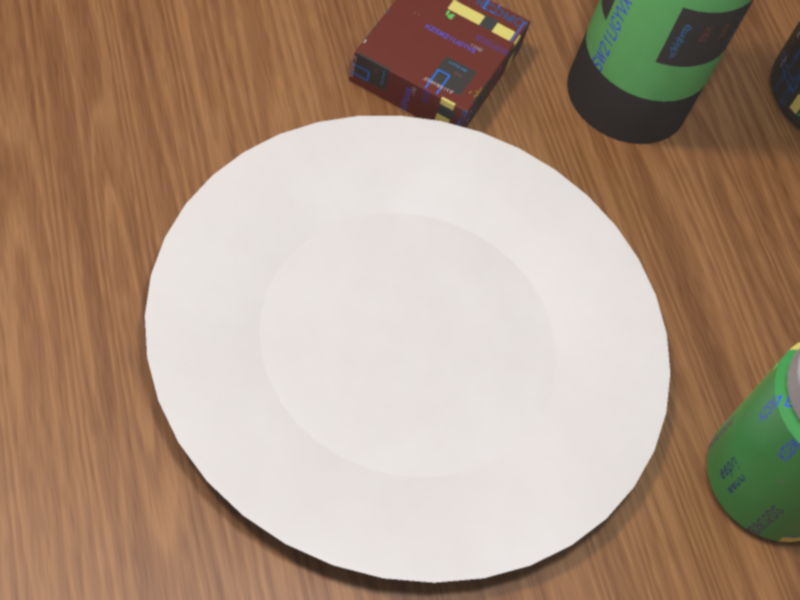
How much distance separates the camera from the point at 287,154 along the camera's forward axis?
70.5 cm

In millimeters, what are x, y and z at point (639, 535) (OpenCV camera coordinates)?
(118, 116, 643)

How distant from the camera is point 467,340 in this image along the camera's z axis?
0.68 meters

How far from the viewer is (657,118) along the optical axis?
753mm

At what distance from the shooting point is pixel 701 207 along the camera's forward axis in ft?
2.48

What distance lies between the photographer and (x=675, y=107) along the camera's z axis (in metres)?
0.75

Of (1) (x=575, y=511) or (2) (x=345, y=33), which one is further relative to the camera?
(2) (x=345, y=33)

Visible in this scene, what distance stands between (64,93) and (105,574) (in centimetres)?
27.7

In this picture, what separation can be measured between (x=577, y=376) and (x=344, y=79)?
22.5 cm

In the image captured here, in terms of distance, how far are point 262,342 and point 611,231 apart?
0.663 feet

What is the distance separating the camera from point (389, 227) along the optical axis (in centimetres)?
70.6

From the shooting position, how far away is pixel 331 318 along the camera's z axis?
67.1 cm

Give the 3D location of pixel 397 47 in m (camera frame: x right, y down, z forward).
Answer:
(-0.001, -0.144, 0.744)

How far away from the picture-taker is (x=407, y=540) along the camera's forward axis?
60.6cm

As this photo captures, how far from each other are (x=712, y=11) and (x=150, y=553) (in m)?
0.39

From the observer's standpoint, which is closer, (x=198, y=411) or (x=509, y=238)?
(x=198, y=411)

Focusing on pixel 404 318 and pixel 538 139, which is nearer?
pixel 404 318

